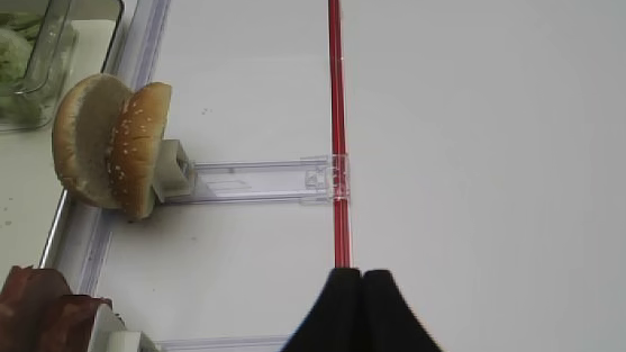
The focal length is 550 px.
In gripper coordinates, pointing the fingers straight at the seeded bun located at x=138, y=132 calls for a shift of 13 centimeters to the left and 3 centimeters down.
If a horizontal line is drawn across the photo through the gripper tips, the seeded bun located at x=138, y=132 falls above it.
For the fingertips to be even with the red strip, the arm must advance 36 centimeters.
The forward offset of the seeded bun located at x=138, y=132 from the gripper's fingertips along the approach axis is 21 centimeters.
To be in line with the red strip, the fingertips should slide 2 centimeters to the left.
